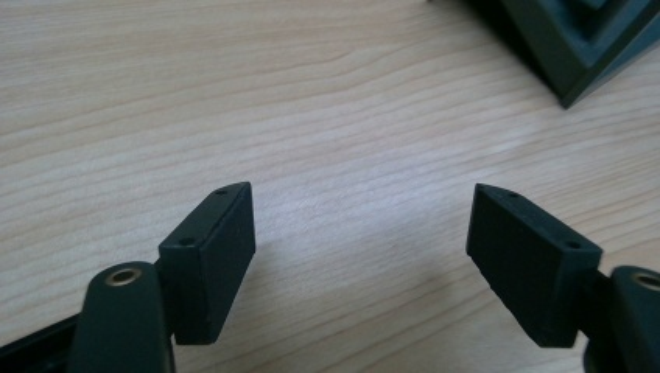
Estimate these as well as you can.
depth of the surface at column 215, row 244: 71 mm.
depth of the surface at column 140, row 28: 161 mm.
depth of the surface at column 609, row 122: 154 mm.
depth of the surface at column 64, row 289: 107 mm.
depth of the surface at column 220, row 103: 144 mm.
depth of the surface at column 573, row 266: 64 mm.
